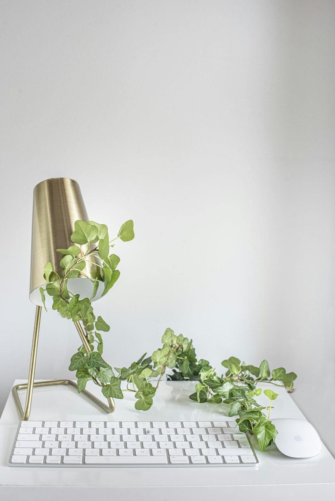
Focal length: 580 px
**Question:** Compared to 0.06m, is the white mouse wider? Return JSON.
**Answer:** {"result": false}

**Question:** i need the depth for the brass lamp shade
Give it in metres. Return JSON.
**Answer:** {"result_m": 0.699}

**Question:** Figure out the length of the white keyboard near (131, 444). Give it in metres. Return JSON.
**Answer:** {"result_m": 0.270}

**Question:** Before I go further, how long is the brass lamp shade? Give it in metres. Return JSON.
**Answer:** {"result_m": 0.157}

